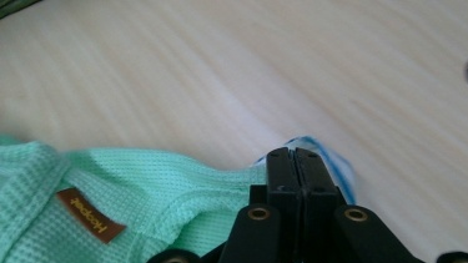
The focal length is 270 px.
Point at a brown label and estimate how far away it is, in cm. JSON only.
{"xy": [90, 216], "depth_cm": 12.5}
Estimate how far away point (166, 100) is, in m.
0.186
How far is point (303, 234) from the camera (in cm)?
7.5
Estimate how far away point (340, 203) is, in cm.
7.7
